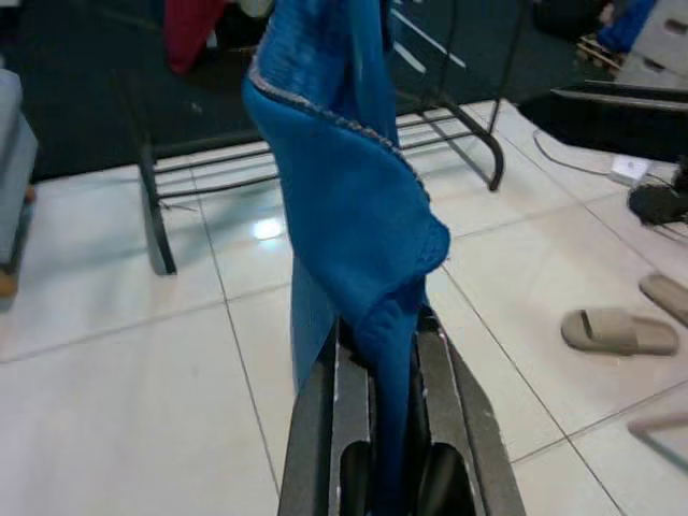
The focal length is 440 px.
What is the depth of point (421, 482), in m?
0.066
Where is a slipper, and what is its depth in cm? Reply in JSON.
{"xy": [617, 331], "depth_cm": 92.1}
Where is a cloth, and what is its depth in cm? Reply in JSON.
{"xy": [354, 214], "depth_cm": 7.5}
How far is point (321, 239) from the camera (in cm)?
7.8
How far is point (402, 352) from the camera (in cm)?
7.3
